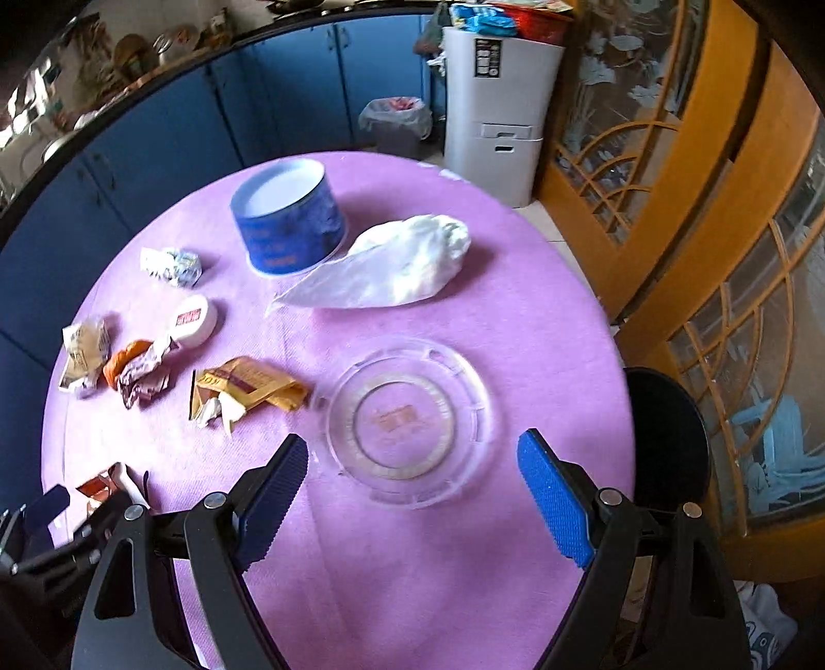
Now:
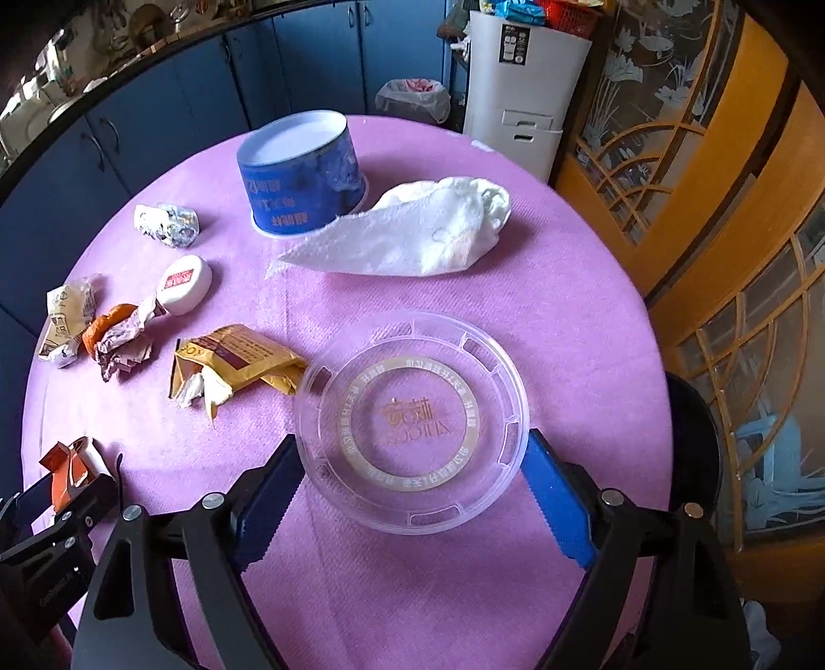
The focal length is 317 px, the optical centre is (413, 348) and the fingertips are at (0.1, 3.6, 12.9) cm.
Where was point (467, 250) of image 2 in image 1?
[431, 280]
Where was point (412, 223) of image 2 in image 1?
[383, 262]
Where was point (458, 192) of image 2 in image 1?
[421, 230]
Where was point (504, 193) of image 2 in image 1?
[463, 225]
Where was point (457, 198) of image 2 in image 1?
[420, 236]
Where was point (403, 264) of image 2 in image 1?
[378, 296]
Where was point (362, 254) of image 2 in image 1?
[343, 291]
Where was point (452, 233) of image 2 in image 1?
[417, 267]
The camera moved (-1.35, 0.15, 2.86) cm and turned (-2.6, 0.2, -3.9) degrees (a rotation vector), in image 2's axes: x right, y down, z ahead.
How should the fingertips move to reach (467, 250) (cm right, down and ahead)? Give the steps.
Match in image 1: (431, 280)
Lens distortion: small
Corrected for the turn = (431, 280) rotated by (2.6, -0.2, 3.9) degrees = (435, 266)
Disparity in x = 435 - 467 = -32 px
Pixels from centre = 435 - 413 = 22 px
Depth = (focal length * move right - pixels from centre * move ahead) / disparity = (317 * (-1.35) - 22 * 2.86) / (-32) = (-427.95 - 62.92) / (-32) = -490.87 / (-32) = 15.3 cm
Right of the camera: about 2.7 cm
Down from the camera: about -5.0 cm
From the fingertips = (right, down, depth) - fingertips = (2.7, -5.0, 15.3) - (0.1, 3.6, 12.9) = (2.6, -8.6, 2.4) cm
Between the fingers? no
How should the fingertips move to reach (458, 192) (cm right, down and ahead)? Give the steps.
Match in image 1: (421, 230)
Lens distortion: too large to triangulate
Depth: about 13.8 cm
Right of the camera: about 2.2 cm
Down from the camera: about -7.5 cm
From the fingertips = (right, down, depth) - fingertips = (2.2, -7.5, 13.8) - (0.1, 3.6, 12.9) = (2.1, -11.1, 0.9) cm
Between the fingers? no
